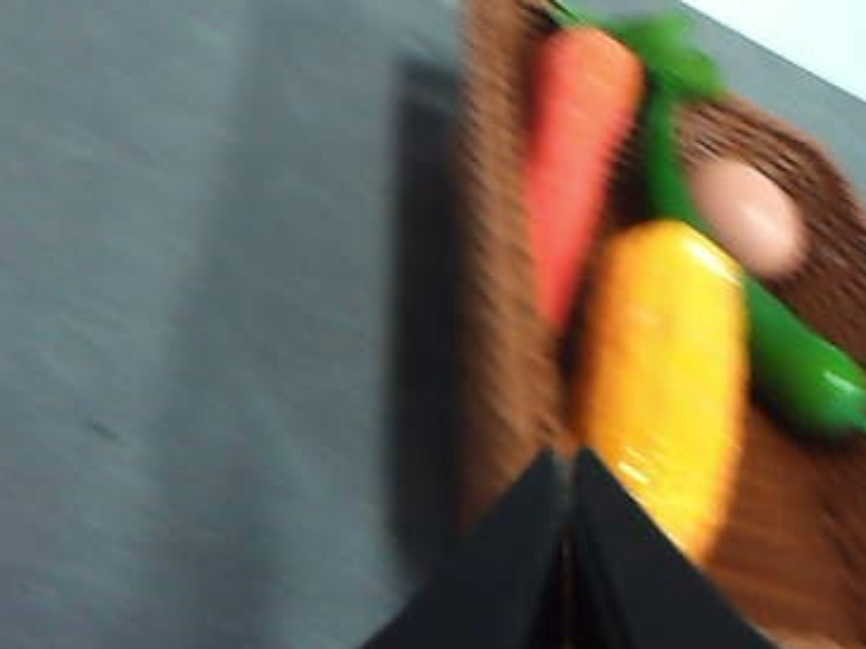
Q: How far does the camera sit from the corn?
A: 12 in
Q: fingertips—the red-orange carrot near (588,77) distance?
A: 11 in
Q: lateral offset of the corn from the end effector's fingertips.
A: 1 in to the right
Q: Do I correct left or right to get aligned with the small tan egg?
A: right
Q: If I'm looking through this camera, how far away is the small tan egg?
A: 17 in
